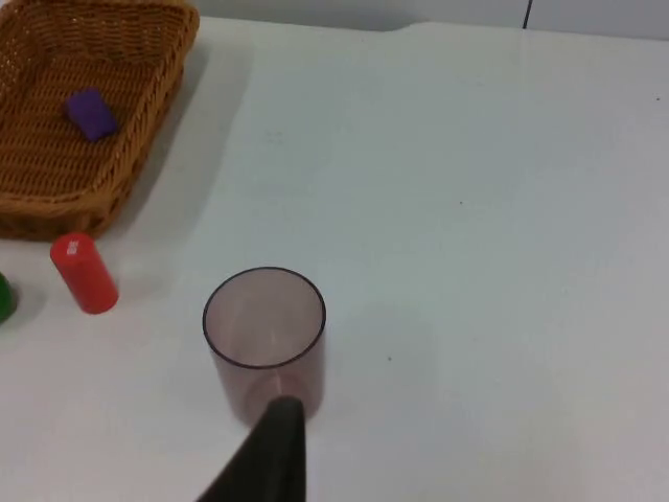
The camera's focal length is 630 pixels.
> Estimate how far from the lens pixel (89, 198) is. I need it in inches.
18.2 inches
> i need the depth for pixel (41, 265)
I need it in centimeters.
50.1 centimeters
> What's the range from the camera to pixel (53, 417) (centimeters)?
41.7 centimeters
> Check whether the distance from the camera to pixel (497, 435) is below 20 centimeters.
no
